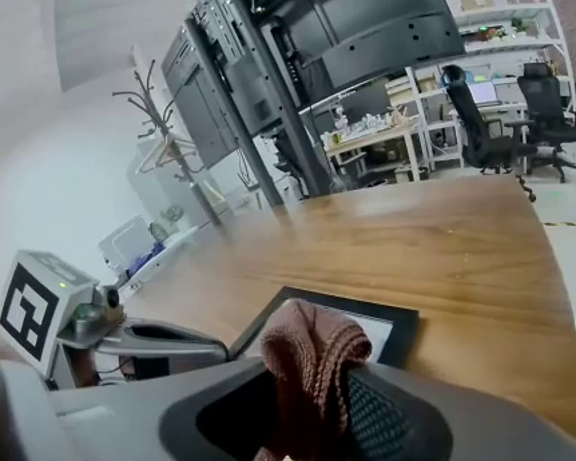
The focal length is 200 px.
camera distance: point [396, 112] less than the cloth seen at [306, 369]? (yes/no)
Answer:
no
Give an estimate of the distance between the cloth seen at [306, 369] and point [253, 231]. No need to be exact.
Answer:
roughly 0.51m
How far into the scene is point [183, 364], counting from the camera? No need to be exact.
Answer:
roughly 0.13m
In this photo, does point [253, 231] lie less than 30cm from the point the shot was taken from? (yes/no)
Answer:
no
